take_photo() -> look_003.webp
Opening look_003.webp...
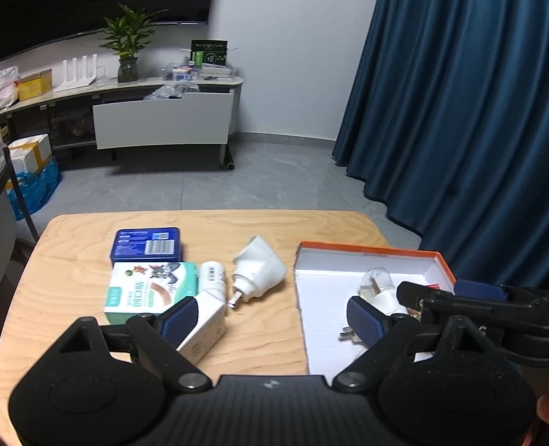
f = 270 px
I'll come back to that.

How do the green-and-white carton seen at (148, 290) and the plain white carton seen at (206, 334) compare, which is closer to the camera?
plain white carton
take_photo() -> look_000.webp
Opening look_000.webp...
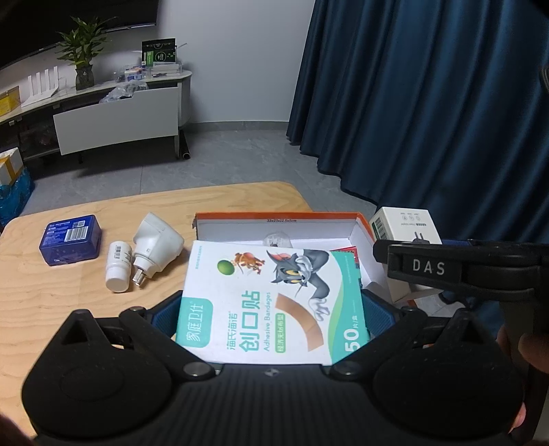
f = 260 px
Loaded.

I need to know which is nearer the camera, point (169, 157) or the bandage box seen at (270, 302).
bandage box seen at (270, 302)
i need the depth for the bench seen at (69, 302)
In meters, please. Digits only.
0.215
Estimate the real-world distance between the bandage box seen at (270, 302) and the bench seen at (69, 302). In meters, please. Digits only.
0.256
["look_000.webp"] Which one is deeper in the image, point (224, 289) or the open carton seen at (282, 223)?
open carton seen at (282, 223)
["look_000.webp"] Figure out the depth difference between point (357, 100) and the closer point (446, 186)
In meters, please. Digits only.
0.327
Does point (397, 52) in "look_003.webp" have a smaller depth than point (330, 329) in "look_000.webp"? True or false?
false
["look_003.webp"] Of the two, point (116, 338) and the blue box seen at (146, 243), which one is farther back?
blue box seen at (146, 243)
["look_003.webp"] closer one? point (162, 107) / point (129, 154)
point (162, 107)
